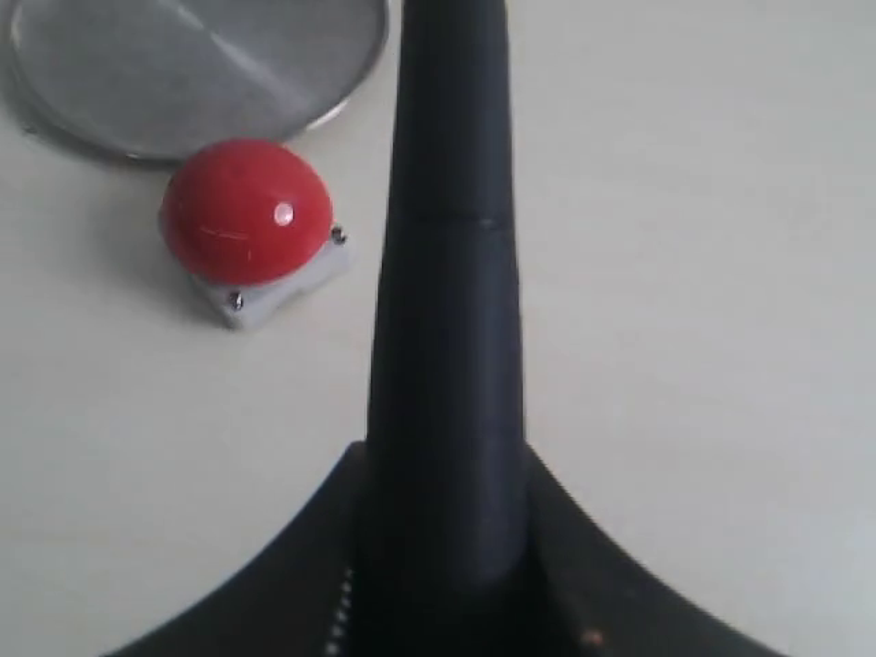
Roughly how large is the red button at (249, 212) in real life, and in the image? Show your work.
Actual size ≈ 8.8 cm
Edge pixels: (162, 212), (331, 212)
Size in pixels = 331 − 162 = 169 px
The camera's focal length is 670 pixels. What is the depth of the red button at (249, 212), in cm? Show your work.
Distance from the camera = focal length × actual size / size in pixels = 670 × 8.8 / 169 = 34.9 cm
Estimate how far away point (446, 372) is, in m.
0.085
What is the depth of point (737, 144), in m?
0.476
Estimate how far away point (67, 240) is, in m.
0.406
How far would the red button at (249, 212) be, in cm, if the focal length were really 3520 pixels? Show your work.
Distance from the camera = focal length × actual size / size in pixels = 3520 × 8.8 / 169 = 183.3 cm
